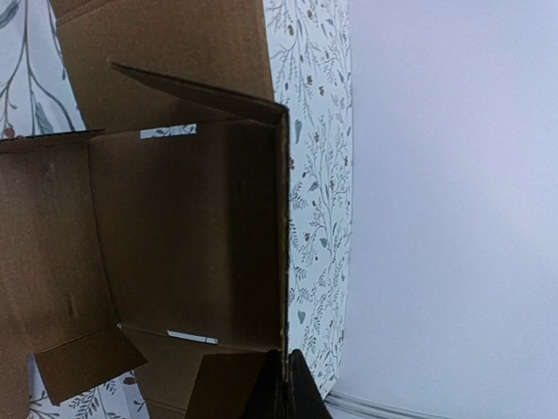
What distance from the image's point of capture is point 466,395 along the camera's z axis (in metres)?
0.456

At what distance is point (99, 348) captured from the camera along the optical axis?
0.413ft

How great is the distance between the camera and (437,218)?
47.3 cm

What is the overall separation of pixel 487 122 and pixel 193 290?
50.6 centimetres

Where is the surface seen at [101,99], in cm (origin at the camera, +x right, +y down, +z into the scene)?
(-8.2, -5.0, 11.4)

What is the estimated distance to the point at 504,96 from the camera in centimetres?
37.7

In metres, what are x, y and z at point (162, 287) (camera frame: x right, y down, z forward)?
(-0.059, 0.040, 0.138)

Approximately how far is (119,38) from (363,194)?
502mm

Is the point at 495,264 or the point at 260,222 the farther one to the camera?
the point at 495,264

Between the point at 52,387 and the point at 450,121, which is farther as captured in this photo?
the point at 450,121

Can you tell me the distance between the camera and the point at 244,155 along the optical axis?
0.123 meters

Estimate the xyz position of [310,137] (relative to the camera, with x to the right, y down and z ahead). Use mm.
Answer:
(41, -94, 390)

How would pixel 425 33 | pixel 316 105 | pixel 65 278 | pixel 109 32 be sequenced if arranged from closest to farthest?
pixel 109 32
pixel 65 278
pixel 316 105
pixel 425 33

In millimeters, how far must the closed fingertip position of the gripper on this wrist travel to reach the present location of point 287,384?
22

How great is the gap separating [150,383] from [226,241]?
109mm

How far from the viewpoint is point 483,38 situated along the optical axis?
1.235 ft

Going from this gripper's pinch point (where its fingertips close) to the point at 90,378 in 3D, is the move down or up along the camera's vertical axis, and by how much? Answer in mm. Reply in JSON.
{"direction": "down", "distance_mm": 30}

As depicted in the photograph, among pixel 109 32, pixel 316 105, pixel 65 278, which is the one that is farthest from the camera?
pixel 316 105

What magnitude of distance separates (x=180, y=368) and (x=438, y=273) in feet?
1.578

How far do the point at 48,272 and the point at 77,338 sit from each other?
0.040 m

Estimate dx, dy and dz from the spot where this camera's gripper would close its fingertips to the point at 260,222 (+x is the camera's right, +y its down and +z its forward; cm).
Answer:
(-1.0, -4.7, 3.5)

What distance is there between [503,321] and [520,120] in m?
0.357

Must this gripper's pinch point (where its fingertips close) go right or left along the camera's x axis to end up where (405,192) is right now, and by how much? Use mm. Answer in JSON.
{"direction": "right", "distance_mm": 222}

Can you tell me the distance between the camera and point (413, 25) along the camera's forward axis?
1.441 ft

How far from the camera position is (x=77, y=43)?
0.097 meters

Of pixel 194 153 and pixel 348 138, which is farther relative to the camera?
pixel 348 138

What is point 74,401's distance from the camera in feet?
0.446
